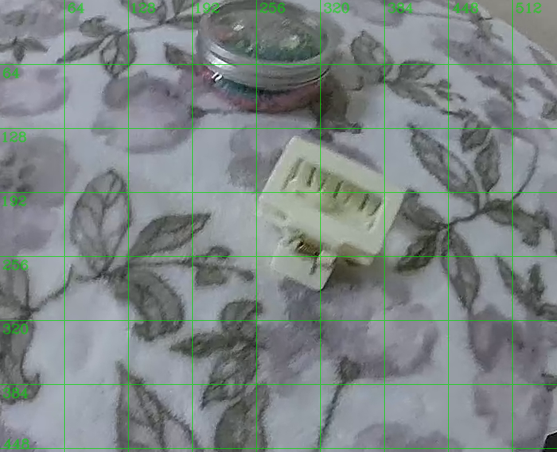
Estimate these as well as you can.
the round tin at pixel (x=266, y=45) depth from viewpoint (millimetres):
230
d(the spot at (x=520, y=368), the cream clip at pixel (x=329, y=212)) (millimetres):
110
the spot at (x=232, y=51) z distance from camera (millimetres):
223
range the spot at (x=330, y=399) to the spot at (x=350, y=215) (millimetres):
71
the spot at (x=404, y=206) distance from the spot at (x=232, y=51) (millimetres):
108
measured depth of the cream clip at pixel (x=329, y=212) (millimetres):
188
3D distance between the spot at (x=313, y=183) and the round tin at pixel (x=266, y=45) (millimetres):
83
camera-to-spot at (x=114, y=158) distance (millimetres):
211
